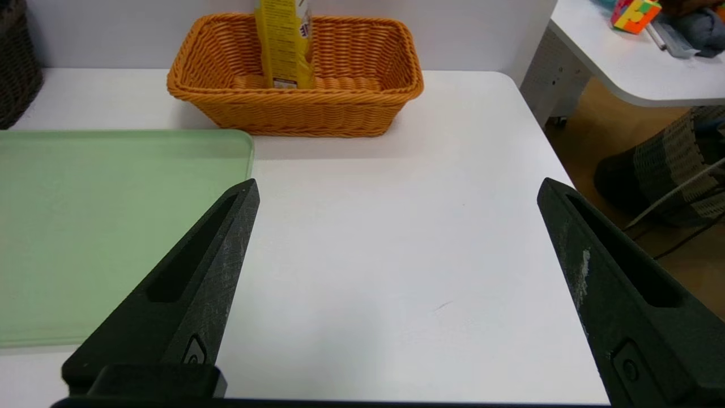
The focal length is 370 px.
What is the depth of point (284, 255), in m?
0.374
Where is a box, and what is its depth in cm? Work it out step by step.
Pixel: (283, 45)
Endpoints: (260, 44), (309, 43)
Size in the image = √((309 − 260)² + (44 − 43)²) = 49 px
Physical size ≈ 5.7 cm
Depth = focal length × physical size ÷ size in the image = 370 × 5.7 ÷ 49 = 43.0 cm
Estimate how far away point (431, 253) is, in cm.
38.6
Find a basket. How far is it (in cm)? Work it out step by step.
Pixel: (306, 107)
Endpoints: (169, 71), (423, 79)
Size in the image = √((423 − 169)² + (79 − 71)²) = 254 px
Physical size ≈ 29.2 cm
Depth = focal length × physical size ÷ size in the image = 370 × 29.2 ÷ 254 = 42.5 cm
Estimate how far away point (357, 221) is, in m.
0.406
